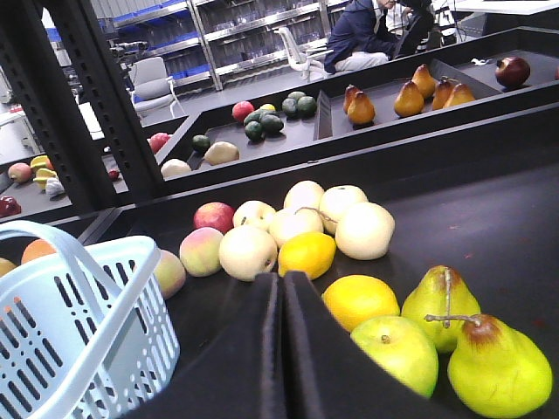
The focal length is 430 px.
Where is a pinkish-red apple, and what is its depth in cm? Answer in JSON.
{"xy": [198, 250], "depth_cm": 66.8}
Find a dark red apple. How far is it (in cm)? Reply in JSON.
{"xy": [513, 69], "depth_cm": 108.0}
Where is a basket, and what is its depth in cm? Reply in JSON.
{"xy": [90, 344], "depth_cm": 34.3}
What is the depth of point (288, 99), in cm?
148.0
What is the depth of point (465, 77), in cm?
115.6
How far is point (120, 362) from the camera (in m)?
0.394
